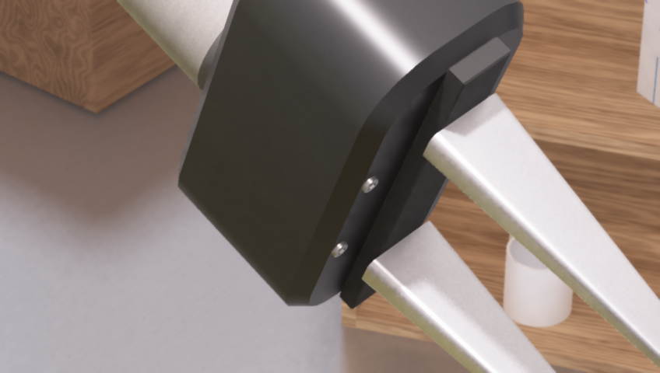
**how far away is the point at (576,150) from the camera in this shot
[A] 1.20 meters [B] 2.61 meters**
[B]

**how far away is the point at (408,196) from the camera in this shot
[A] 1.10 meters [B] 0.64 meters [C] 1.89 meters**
[B]

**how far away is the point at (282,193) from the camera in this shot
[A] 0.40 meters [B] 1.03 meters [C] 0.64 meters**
[C]

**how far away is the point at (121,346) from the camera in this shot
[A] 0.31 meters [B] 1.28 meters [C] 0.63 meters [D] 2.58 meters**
[D]

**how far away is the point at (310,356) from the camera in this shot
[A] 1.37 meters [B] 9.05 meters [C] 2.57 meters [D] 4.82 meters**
[C]

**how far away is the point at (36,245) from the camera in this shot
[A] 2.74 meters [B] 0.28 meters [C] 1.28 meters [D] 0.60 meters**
[A]

